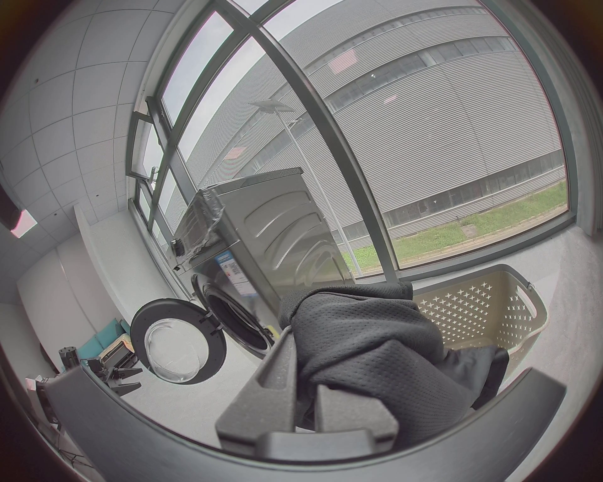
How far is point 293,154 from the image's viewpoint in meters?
0.920

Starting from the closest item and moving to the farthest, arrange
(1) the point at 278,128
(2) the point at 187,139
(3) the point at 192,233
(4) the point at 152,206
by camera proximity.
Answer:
(3) the point at 192,233
(1) the point at 278,128
(2) the point at 187,139
(4) the point at 152,206

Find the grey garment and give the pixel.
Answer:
(377, 352)

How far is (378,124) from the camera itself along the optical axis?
2.220 ft

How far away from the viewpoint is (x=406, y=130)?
62.8 centimetres

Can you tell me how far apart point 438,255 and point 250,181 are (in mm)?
1083

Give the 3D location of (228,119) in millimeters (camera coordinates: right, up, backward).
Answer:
(-555, 920, -993)

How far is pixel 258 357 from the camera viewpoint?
1.998ft

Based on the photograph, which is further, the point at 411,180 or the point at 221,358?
the point at 411,180

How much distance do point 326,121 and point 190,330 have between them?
1.116 meters

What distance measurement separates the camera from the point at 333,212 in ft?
3.202

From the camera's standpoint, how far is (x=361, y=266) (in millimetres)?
1068

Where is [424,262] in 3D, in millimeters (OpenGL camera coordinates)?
(769, -136, -875)

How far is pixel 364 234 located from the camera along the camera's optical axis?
950mm

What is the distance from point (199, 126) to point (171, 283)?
3.524 metres

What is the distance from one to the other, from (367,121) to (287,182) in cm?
61.2

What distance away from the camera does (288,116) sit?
2.709 ft

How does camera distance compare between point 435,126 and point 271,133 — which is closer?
point 435,126
